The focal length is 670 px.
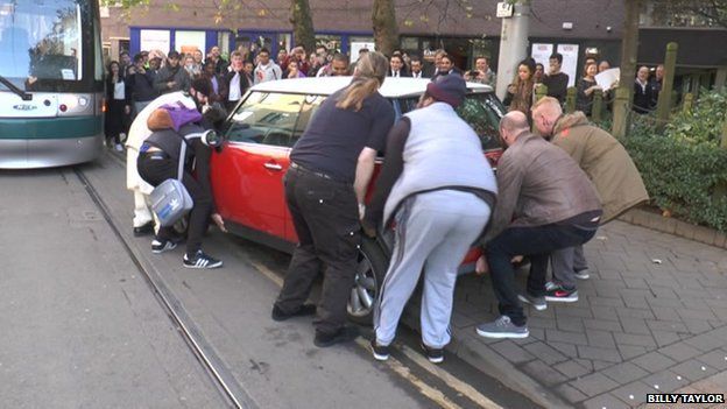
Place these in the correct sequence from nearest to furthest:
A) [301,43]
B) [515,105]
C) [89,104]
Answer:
[515,105]
[89,104]
[301,43]

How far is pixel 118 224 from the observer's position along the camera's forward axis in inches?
281

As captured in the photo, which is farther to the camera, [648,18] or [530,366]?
[648,18]

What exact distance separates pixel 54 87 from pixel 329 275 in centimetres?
679

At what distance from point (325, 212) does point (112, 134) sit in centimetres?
955

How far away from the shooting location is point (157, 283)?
540 cm

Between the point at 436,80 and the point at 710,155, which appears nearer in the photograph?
the point at 436,80

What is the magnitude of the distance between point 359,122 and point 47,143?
6.89 meters

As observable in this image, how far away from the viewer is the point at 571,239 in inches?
174

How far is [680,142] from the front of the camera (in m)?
7.12

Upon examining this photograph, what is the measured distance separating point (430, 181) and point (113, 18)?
26.5 m

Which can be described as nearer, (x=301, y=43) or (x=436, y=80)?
(x=436, y=80)

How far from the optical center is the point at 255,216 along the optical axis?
557 centimetres

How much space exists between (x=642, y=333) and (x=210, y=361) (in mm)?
2852

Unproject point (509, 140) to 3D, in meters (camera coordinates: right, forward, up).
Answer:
(0.98, 4.45, 0.43)

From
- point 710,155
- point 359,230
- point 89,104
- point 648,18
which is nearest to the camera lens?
point 359,230

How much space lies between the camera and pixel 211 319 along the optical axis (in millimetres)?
4734

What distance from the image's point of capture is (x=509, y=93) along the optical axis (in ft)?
27.8

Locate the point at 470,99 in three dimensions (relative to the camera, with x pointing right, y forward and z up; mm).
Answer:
(815, 5090, 802)

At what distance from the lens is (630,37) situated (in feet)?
32.7

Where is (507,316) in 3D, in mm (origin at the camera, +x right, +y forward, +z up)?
(967, 4473, -752)

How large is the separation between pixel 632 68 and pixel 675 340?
6268 millimetres

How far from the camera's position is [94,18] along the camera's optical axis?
9789mm
